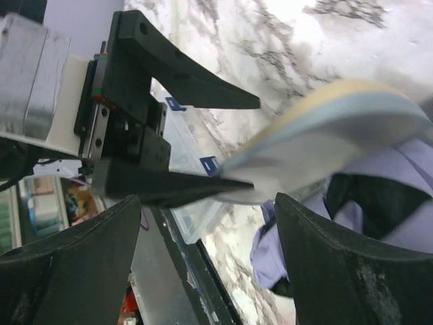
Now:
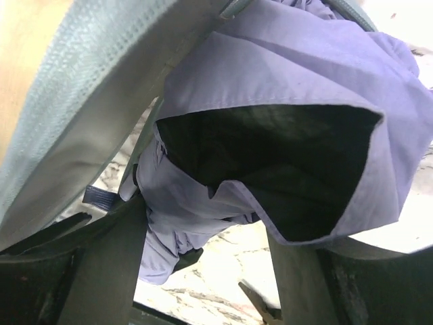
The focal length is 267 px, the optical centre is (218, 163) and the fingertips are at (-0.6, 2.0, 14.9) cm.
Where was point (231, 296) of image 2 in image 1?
[283, 307]
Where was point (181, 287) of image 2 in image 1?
[250, 270]
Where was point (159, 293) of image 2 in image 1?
[231, 262]
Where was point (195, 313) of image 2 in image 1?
[243, 297]
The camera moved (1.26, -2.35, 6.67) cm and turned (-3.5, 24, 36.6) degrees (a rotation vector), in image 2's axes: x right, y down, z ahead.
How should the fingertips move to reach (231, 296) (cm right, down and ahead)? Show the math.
Same point in image 1: (283, 307)
Lens distortion: small
With the camera's turn undone = (283, 307) rotated by (3.5, -24, -36.6) degrees = (238, 251)
Shift in y = 251 - 296 = -45 px
Pixels from centre = 251 - 163 = 88 px
Depth = (focal length × move down - pixels from centre × move ahead) / shift = (267 × (-2.35) - 88 × 6.67) / (-45) = (-627.45 - 586.96) / (-45) = -1214.41 / (-45) = 27.0 cm
Right of the camera = (x - centre x) × depth / focal length = (231 - 218) × 27.0 / 267 = 1.3 cm
Down from the camera = (y - centre y) × depth / focal length = (296 - 163) × 27.0 / 267 = 13.4 cm
Offset = (right, down, depth) - fingertips = (1.3, 13.4, 27.0) - (-0.6, 2.0, 14.9) = (1.9, 11.4, 12.1) cm
Between the fingers? no
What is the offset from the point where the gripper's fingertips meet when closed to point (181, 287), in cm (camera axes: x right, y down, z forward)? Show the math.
Same point in image 1: (250, 270)
Lens distortion: small
With the camera's turn undone = (250, 270) rotated by (3.5, -24, -36.6) degrees = (196, 247)
Shift in y = 247 - 287 = -40 px
Pixels from centre = 247 - 163 = 84 px
Depth = (focal length × move down - pixels from centre × move ahead) / shift = (267 × (-2.35) - 84 × 6.67) / (-40) = (-627.45 - 560.28) / (-40) = -1187.73 / (-40) = 29.7 cm
Right of the camera = (x - centre x) × depth / focal length = (181 - 218) × 29.7 / 267 = -4.1 cm
Down from the camera = (y - centre y) × depth / focal length = (287 - 163) × 29.7 / 267 = 13.8 cm
Offset = (right, down, depth) - fingertips = (-4.1, 13.8, 29.7) - (-0.6, 2.0, 14.9) = (-3.5, 11.8, 14.8) cm
Between the fingers? no
